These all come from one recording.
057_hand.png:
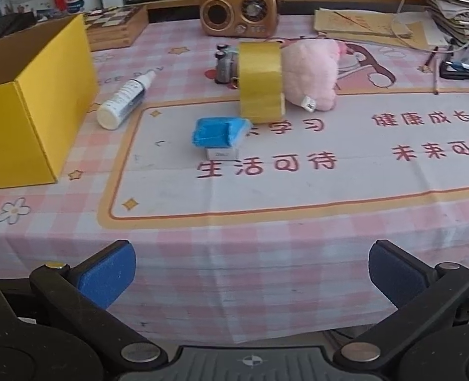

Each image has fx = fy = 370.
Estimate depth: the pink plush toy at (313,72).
0.378 m
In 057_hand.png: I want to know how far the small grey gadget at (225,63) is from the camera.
0.463 m
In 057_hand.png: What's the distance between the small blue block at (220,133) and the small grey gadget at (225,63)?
0.162 m
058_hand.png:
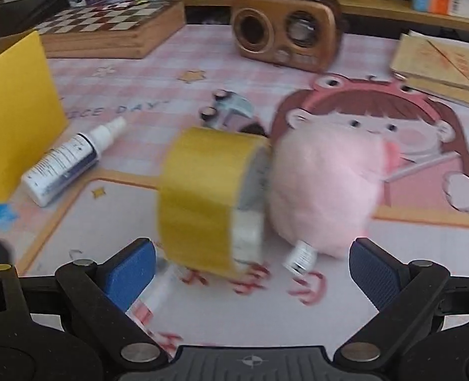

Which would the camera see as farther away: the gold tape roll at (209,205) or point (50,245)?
point (50,245)
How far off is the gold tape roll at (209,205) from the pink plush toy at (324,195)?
0.064 m
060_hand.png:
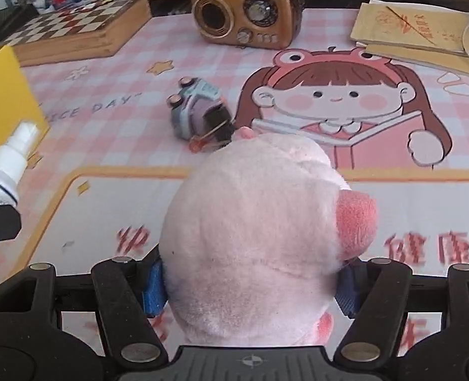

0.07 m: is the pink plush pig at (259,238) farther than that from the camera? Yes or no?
yes
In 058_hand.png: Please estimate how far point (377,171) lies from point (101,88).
0.372 m
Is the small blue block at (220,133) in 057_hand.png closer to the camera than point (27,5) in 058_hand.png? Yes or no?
yes
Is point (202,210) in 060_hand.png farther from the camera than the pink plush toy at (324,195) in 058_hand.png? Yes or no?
no
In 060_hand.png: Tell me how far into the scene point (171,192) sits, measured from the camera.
0.303 m
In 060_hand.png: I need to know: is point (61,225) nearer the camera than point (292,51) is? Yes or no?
yes
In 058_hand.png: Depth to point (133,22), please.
0.495 m
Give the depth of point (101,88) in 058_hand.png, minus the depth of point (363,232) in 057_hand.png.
0.159 m
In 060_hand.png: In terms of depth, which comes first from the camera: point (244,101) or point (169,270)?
point (169,270)
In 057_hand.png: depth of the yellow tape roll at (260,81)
0.349 m
